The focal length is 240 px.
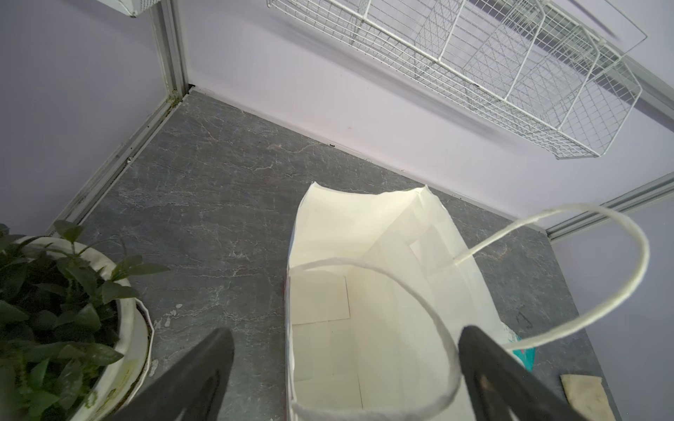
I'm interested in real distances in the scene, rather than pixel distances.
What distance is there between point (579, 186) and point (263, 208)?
0.857 metres

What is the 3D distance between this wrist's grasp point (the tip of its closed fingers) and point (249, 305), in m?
0.321

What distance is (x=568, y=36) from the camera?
1.277 feet

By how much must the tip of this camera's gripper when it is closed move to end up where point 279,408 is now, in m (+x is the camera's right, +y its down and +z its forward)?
(-0.084, 0.204, 0.227)

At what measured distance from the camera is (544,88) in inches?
18.64

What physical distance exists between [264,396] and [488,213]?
72.0 centimetres

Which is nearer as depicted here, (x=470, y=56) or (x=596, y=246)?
(x=470, y=56)

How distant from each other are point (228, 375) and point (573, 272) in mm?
1041

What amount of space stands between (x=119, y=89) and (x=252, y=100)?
23.9cm

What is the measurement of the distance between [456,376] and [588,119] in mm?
645

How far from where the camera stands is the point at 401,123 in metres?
0.579

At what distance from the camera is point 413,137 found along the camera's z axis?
1.986 feet

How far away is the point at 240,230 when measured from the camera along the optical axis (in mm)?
418

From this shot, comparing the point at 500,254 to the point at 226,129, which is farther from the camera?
the point at 500,254

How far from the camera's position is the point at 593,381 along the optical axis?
0.538 m

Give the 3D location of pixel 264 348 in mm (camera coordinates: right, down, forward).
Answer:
(-113, 194, 347)

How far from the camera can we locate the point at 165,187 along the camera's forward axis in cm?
40.7

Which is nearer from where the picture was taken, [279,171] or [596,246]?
[279,171]

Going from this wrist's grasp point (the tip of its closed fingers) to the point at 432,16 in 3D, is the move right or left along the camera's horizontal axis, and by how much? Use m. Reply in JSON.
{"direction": "right", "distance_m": 0.157}

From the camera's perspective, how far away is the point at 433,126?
57.6cm

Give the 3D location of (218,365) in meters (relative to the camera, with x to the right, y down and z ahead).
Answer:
(-0.045, 0.054, 0.086)

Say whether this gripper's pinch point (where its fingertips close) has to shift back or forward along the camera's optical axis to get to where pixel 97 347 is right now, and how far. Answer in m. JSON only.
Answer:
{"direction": "forward", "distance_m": 0.077}

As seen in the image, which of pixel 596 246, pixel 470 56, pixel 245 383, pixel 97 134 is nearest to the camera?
pixel 245 383

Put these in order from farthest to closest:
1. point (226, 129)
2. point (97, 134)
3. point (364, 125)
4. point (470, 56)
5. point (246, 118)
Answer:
point (364, 125) → point (246, 118) → point (226, 129) → point (470, 56) → point (97, 134)

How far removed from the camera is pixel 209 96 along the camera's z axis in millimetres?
538

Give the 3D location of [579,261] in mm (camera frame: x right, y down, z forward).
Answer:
(756, 162, 752)

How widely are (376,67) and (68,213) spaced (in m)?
0.571
